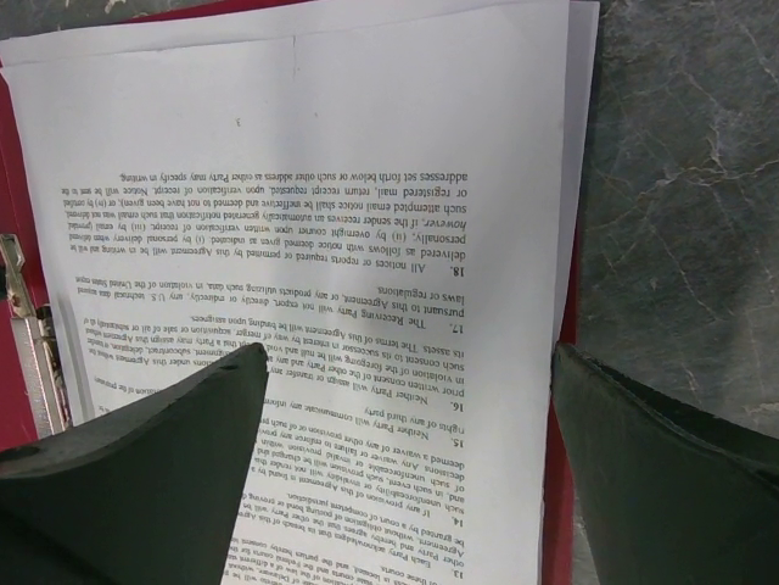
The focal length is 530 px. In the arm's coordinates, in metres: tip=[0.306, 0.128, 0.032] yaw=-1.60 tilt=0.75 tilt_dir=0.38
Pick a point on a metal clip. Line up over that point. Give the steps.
Metal clip: pixel (32, 322)
Spot straight below the gripper: (430, 336)
Offset right in the image ≈ -0.176 m
Offset up in the image ≈ -0.009 m (measured parallel to the ground, though from here the point appears above the landing spot)
Image right, in the arm's axes = (cos(yaw), sin(yaw)) = (cos(-1.60), sin(-1.60)) = (-0.029, -1.000)
Image up, in the arm's axes = (-sin(yaw), cos(yaw)) = (1.000, -0.029)
Move = offset right × image right + offset up × image up = -0.176 × (-0.029, -1.000) + (-0.009) × (1.000, -0.029) = (-0.004, 0.176) m
New position = tip + move = (0.306, 0.128) + (-0.004, 0.176) = (0.302, 0.304) m
Distance to move = √((-0.004)² + 0.176²) = 0.176 m
Lined up already (within 0.02 m)? 0.176 ≥ 0.02, so no
